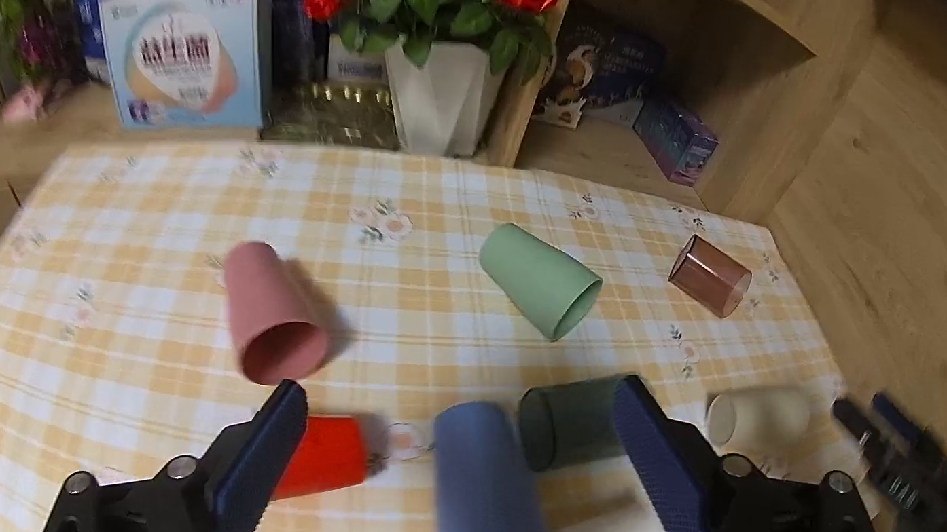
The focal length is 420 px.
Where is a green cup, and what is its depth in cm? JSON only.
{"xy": [553, 290], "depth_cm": 34.7}
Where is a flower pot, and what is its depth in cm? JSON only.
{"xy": [443, 100], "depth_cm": 48.5}
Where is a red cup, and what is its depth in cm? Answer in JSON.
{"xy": [330, 455], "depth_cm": 22.6}
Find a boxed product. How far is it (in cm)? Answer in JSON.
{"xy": [187, 45], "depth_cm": 43.3}
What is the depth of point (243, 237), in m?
0.385
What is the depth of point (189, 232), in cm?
37.2
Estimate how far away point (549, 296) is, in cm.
34.9
